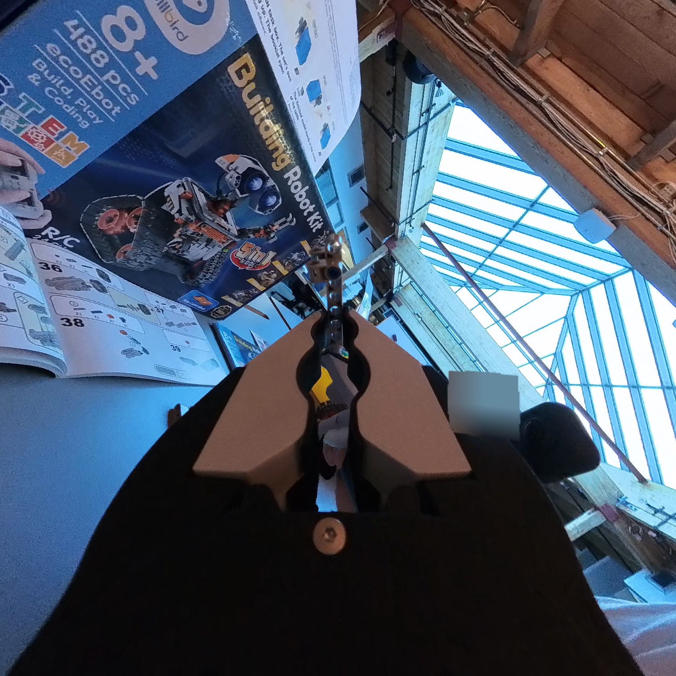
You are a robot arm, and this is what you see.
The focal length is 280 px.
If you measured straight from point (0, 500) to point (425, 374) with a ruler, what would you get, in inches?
7.1 inches.
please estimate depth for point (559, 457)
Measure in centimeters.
17.7 centimeters.
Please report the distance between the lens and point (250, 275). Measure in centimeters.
38.3 centimeters.
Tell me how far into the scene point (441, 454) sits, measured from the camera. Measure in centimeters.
6.8 centimeters.
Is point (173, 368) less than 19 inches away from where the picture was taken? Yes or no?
Yes.
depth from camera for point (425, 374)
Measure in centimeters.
9.2 centimeters.
